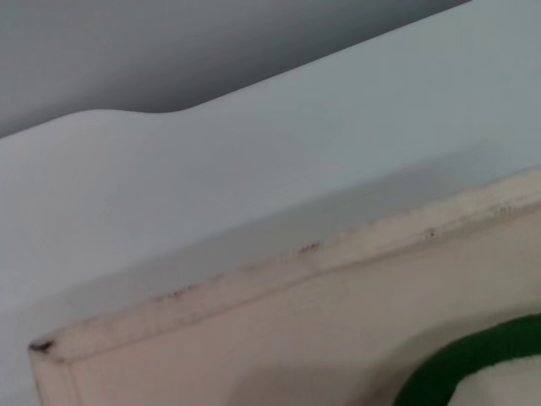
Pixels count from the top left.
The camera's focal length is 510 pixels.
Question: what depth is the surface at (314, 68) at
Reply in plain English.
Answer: It's 28.9 centimeters away.

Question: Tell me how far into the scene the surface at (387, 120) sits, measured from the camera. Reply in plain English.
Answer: That's 27.5 centimeters.

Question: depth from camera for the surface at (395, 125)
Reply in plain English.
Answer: About 27.4 centimeters from the camera.

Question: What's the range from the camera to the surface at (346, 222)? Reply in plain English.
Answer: 25.0 centimeters from the camera.

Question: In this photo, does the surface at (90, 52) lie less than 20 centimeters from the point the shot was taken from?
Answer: No.

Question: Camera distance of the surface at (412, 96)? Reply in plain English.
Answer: About 28.4 centimeters.

